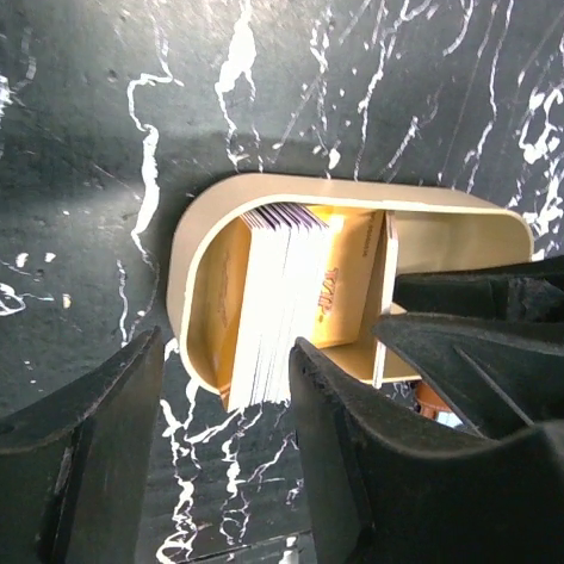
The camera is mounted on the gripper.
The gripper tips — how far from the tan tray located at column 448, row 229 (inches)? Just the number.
7.2
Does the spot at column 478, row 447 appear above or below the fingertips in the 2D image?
below
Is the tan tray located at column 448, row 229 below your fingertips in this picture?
no
